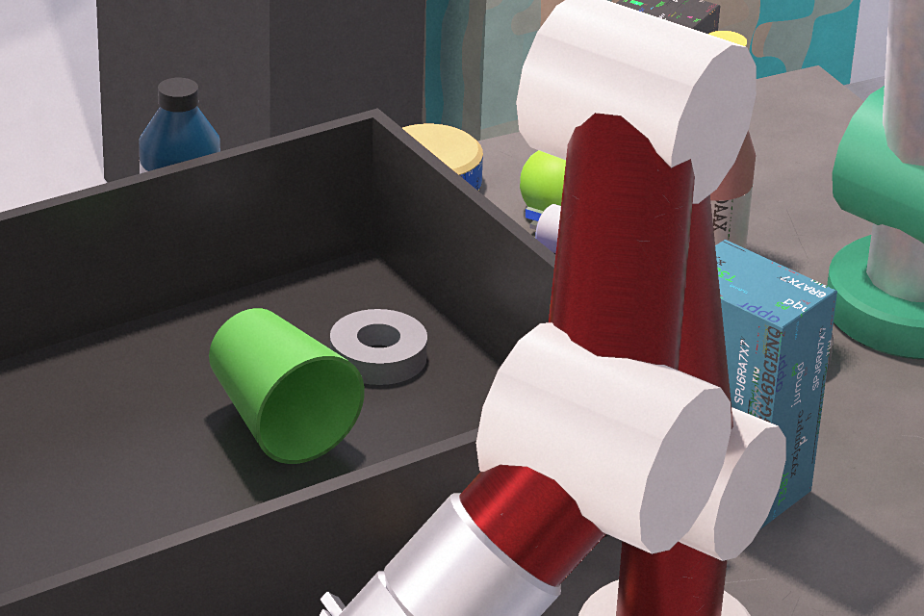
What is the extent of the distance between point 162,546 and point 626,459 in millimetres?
429

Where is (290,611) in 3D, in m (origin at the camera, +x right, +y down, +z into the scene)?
(-0.107, 0.190, 1.696)

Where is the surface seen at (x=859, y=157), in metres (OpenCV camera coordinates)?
(0.291, -0.110, 1.987)

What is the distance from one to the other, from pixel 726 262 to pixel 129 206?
17.68 inches

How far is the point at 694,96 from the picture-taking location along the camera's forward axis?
4.448 feet

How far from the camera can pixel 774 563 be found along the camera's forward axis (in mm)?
1812

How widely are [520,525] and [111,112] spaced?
7.691 feet

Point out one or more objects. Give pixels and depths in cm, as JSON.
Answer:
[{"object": "cup", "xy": [299, 399], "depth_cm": 191.9}]

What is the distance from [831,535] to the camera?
1.840m

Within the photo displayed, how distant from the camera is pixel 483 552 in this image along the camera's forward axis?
1304 mm

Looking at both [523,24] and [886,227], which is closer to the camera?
[886,227]

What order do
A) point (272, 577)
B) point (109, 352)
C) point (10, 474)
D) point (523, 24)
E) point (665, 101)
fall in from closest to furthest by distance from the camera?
point (665, 101) → point (272, 577) → point (10, 474) → point (109, 352) → point (523, 24)

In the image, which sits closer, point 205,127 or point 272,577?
point 272,577

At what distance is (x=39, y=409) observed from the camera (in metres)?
1.926

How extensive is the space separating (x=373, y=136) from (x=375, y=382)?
0.210 meters

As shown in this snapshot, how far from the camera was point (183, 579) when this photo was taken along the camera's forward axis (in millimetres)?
1631

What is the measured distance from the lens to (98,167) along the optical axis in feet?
12.122

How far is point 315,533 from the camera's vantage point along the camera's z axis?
1.674 metres
